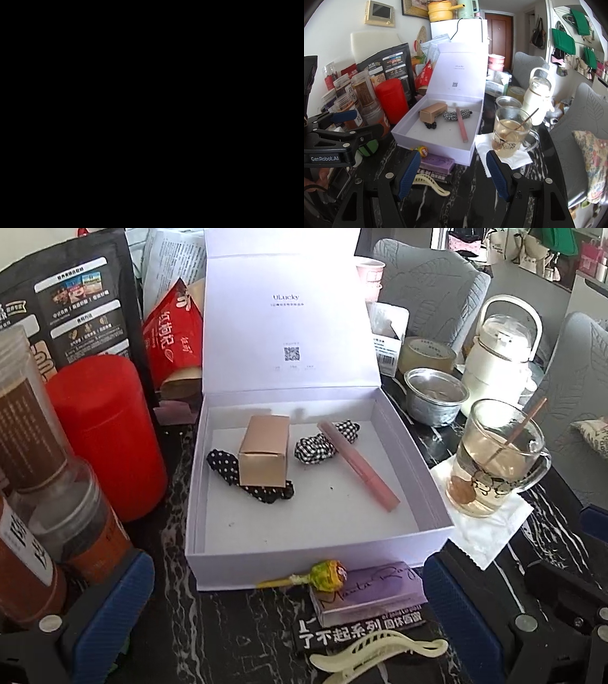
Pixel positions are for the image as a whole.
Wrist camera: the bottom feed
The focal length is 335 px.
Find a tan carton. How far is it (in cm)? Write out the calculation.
Position in the image: (263, 449)
Edge pixels: (239, 450), (287, 452)
Size in pixels = √((287 − 239)² + (452 − 450)²) = 48 px
Actual size ≈ 4.4 cm
Depth = focal length × actual size / size in pixels = 335 × 4.4 / 48 = 30.7 cm
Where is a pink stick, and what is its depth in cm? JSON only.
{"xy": [366, 466], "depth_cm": 34.6}
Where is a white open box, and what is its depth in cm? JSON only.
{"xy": [428, 493], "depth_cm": 29.7}
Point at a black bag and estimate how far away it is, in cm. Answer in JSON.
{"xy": [47, 305], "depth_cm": 24.9}
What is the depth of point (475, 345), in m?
0.40
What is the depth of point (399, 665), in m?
0.22
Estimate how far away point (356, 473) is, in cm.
35.3
